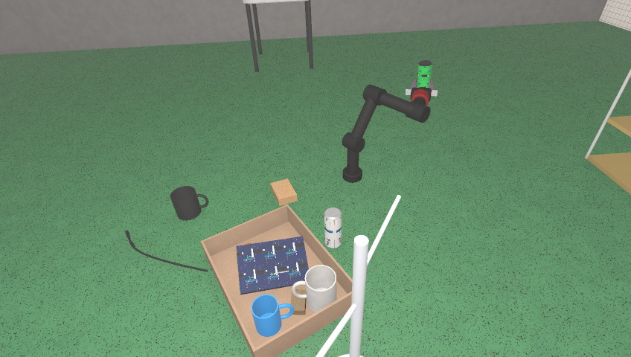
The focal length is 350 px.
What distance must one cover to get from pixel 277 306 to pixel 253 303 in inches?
2.48

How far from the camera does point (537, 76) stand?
2157mm

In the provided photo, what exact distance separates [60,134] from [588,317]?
2288mm

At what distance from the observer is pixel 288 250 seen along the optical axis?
101.2 cm

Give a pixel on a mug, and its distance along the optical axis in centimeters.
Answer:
(189,205), 120.6 centimeters

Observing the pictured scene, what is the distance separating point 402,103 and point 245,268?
76.4 cm

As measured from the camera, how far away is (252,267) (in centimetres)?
97.9

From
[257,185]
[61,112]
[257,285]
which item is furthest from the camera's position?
[61,112]

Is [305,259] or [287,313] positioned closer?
[287,313]

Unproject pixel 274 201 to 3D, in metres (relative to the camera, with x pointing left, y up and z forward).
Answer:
(0.155, -0.085, 1.303)

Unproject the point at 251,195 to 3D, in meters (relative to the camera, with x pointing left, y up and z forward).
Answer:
(0.245, -0.065, 1.336)

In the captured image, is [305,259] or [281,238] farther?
[281,238]

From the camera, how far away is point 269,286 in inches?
37.73

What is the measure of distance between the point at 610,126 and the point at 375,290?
1.503 metres

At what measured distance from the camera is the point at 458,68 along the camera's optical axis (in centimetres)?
232.0

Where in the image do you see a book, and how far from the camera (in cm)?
[270,262], 99.0 cm

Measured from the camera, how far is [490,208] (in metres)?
1.225

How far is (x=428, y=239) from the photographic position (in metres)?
1.123

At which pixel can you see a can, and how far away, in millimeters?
[332, 227], 1047 millimeters

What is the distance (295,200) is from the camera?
1.291 metres
